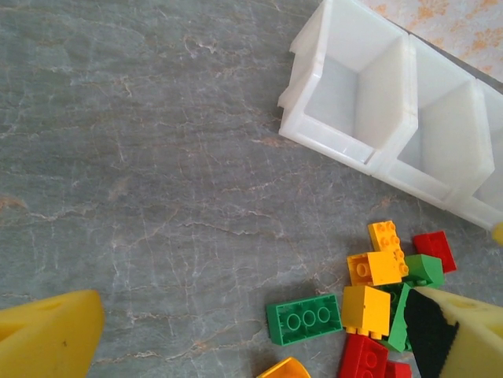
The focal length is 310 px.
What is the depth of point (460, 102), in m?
0.40
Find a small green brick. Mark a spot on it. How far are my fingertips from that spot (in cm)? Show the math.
Where the fingertips would meet: at (251, 304), depth ≈ 9.4 cm
Small green brick: at (394, 342), depth ≈ 28.6 cm
Forward = object depth - fingertip depth = 28.6 - 9.4 = 19.2 cm
Right of the fingertips ≈ 13.5 cm
Down from the fingertips ≈ 10.7 cm
Total distance = sqrt(forward^2 + right^2 + down^2) = sqrt(19.2^2 + 13.5^2 + 10.7^2) = 25.8 cm
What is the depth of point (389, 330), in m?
0.29
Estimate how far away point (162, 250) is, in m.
0.26
